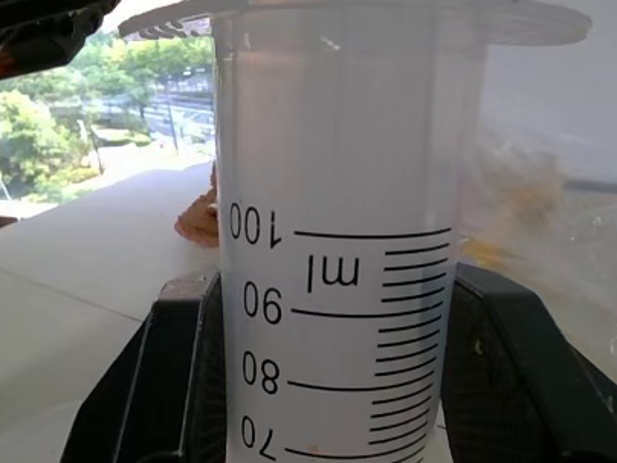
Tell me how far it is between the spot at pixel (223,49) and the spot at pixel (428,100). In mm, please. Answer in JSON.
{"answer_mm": 26}
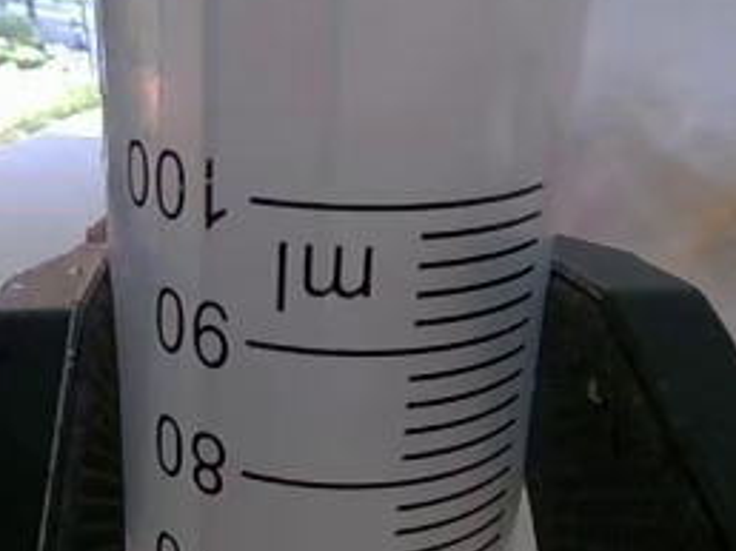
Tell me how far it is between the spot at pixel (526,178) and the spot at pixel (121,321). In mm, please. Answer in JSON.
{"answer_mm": 30}
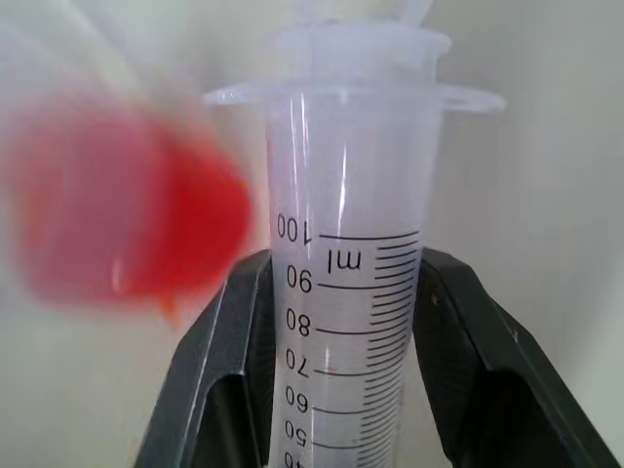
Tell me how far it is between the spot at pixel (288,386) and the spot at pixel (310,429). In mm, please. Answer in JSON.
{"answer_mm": 10}
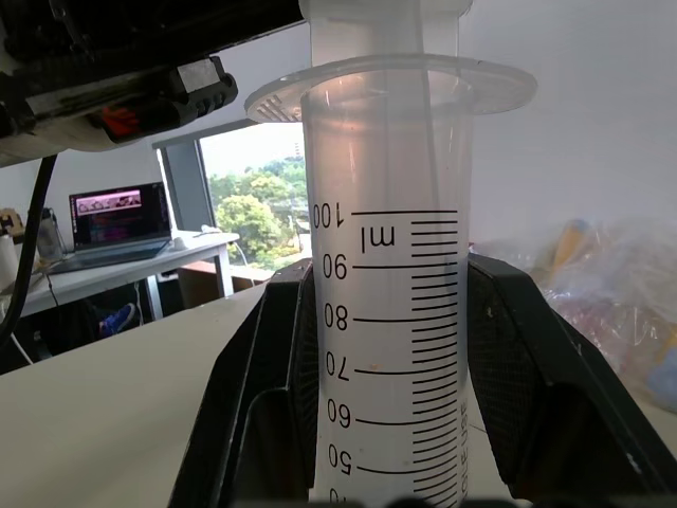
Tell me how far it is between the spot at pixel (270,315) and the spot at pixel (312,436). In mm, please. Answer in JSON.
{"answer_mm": 24}
